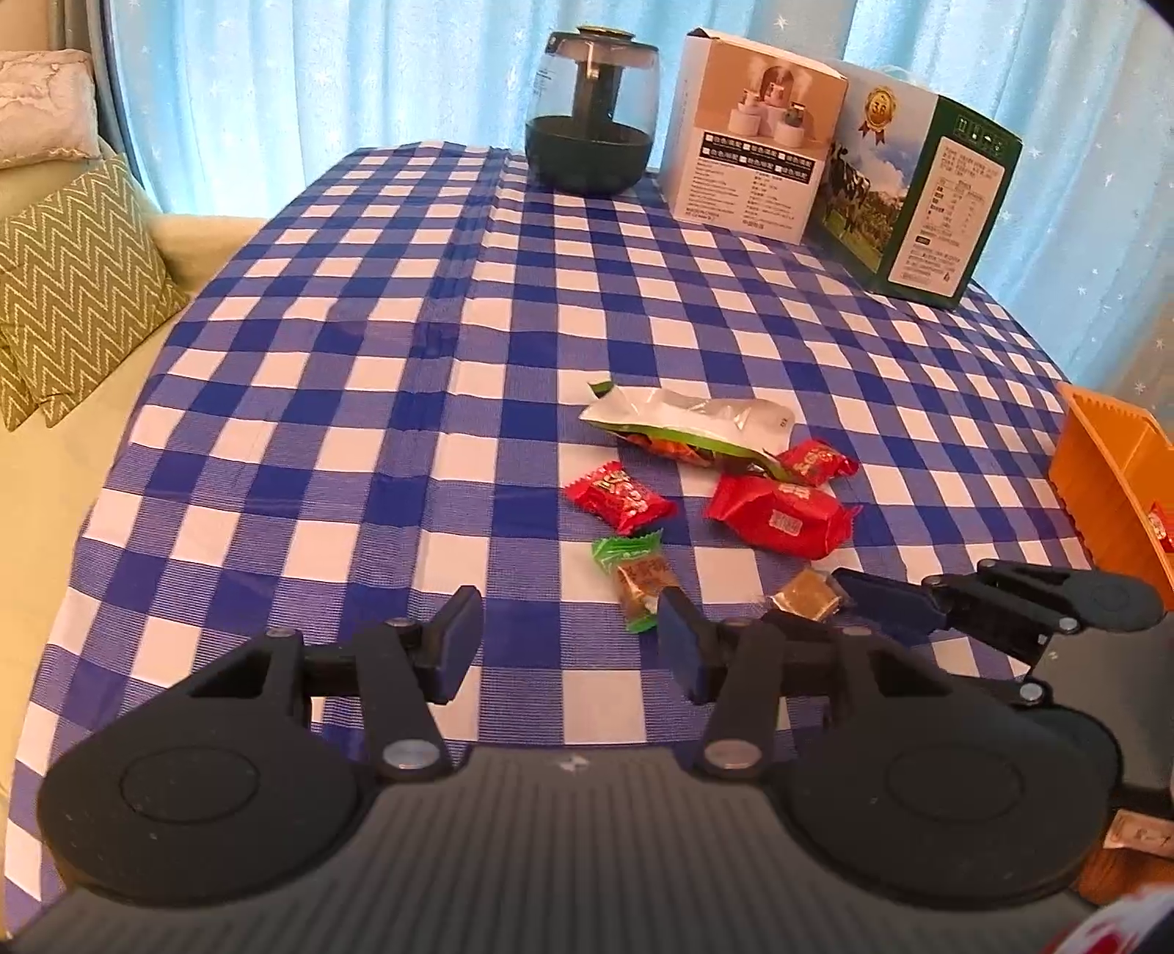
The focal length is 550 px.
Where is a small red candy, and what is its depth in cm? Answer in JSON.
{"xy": [621, 496], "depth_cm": 21.8}
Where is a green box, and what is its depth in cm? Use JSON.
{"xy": [932, 199], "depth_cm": 35.8}
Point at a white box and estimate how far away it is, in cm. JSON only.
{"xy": [756, 177], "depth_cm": 43.3}
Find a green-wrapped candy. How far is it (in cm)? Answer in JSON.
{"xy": [639, 577], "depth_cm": 19.6}
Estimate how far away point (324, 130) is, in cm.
73.9
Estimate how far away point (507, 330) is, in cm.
30.5
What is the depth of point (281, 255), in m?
0.344
